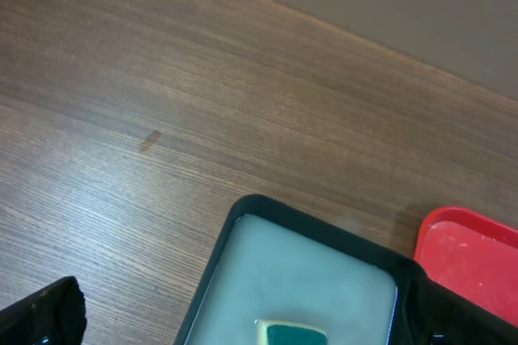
Prompt: Moving forward 4.9 in along where it's aimed, does the hand stay short of the red tray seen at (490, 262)?
Response: yes

Prompt: Which side would I find the red tray on relative to my fingers, left or right?
Response: right

